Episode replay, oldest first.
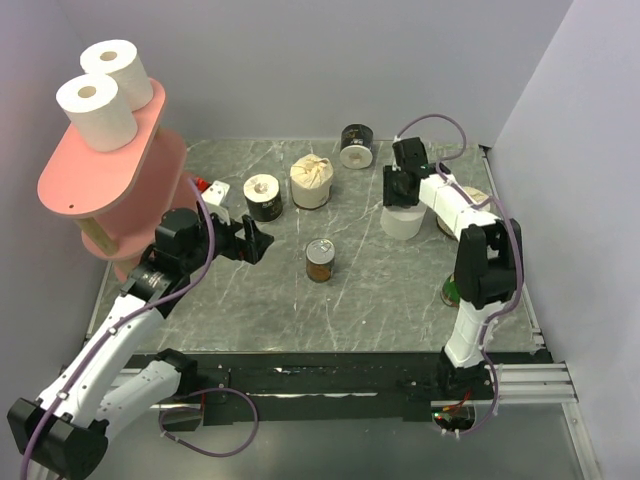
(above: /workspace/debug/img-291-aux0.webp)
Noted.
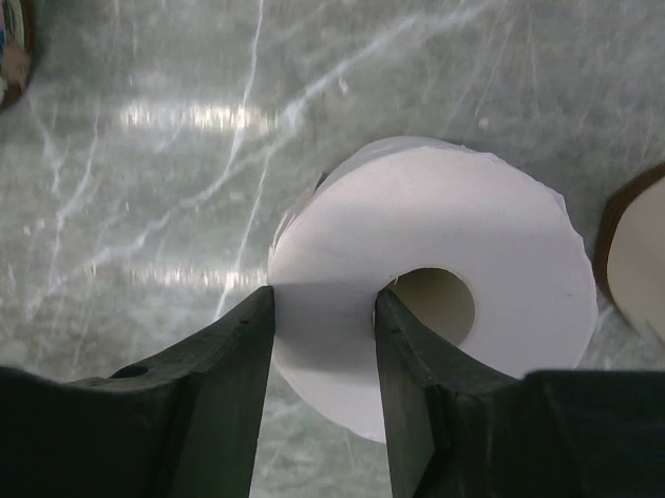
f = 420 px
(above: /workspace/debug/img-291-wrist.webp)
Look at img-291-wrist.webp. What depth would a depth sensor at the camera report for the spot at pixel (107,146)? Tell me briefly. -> Maybe 23.4cm.
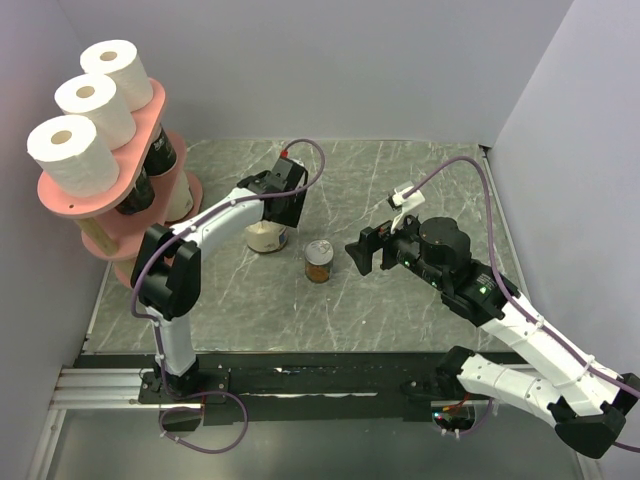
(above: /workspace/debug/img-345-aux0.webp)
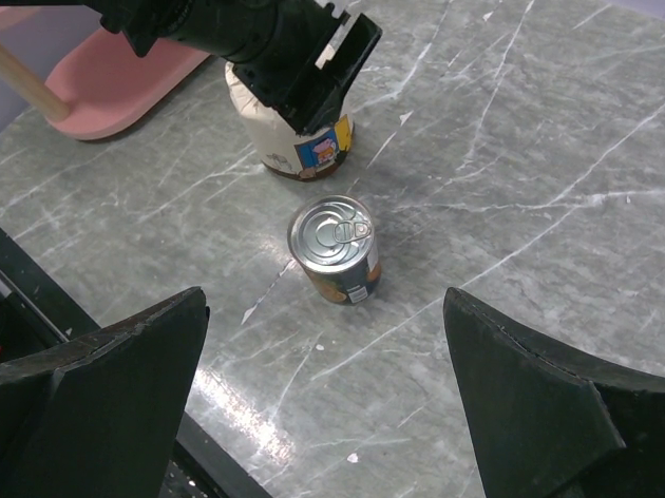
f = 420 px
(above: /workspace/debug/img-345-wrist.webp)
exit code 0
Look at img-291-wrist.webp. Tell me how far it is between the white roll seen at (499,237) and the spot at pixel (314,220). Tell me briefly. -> Straight line: 5.9cm.
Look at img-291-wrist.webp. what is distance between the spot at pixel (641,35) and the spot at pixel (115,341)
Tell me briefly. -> approx 34.6cm
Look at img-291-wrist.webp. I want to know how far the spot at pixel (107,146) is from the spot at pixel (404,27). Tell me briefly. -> About 17.4cm apart.
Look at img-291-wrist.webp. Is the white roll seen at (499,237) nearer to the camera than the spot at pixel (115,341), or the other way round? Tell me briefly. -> The white roll seen at (499,237), it seems.
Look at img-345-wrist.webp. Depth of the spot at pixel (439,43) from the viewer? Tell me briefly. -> It's 54.6cm away.
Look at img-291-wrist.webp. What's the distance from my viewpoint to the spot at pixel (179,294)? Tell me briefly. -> About 25.7cm.
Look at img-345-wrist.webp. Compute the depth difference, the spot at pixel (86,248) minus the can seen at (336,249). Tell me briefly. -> My estimate is 17.1cm.
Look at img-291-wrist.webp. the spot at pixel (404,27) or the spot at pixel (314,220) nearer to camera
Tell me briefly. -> Closer: the spot at pixel (314,220)
